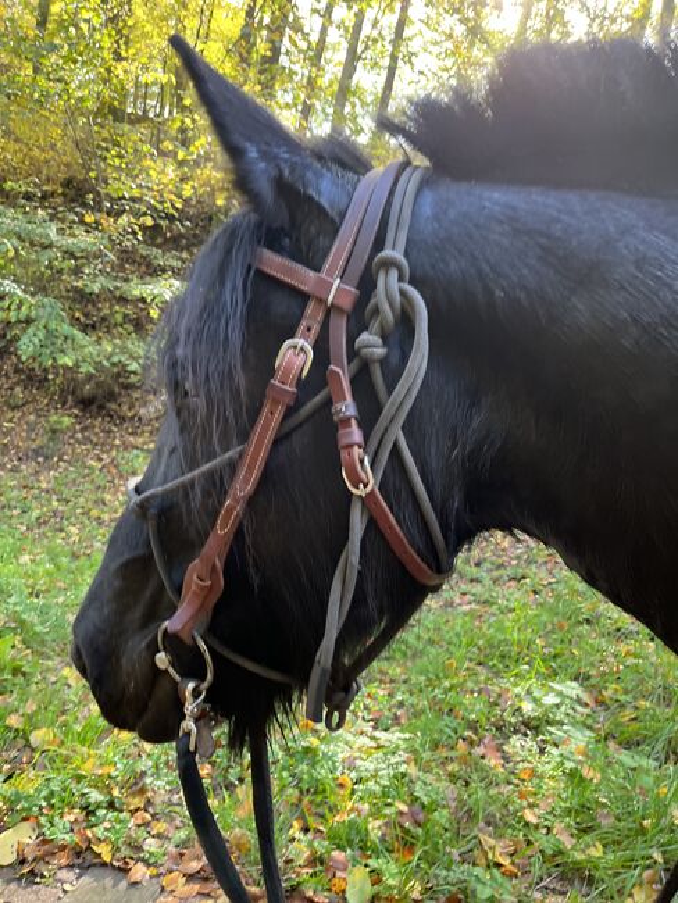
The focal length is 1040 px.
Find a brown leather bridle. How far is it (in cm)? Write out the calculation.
Pixel: (284, 396)
Edge pixels: (188, 642), (375, 171)
Span in pixels = √((375 − 188)² + (642 − 171)²) = 507 px
Physical span ≈ 48.0 cm
Depth = focal length × physical span / span in pixels = 1040 × 48.0 / 507 = 98.5 cm
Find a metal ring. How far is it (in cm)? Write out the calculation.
Pixel: (168, 660)
Edge pixels: (157, 641), (213, 680)
Span in pixels = √((213 − 157)² + (680 − 641)²) = 68 px
Physical span ≈ 7.1 cm
Depth = focal length × physical span / span in pixels = 1040 × 7.1 / 68 = 108.6 cm
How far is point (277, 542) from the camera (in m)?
1.014
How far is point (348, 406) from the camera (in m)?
0.965
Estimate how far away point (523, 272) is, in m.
0.969
